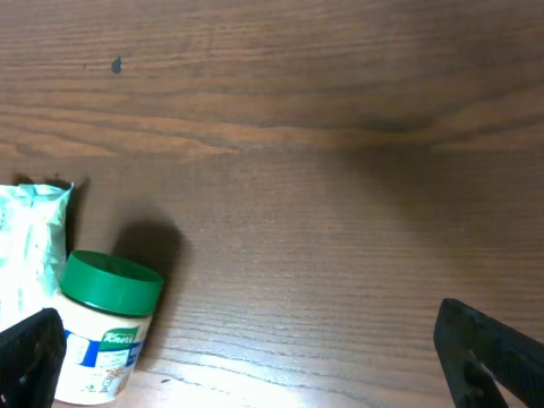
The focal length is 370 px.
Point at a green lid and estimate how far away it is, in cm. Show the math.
Pixel: (105, 281)
Edges: (65, 269), (156, 299)
Size in pixels = √((156 − 65)² + (299 − 269)²) = 96 px
True size ≈ 6.1 cm
Depth = focal length × true size ÷ size in pixels = 370 × 6.1 ÷ 96 = 23.5 cm
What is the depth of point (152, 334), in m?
0.280
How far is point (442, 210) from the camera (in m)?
0.251
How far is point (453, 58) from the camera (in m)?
0.266
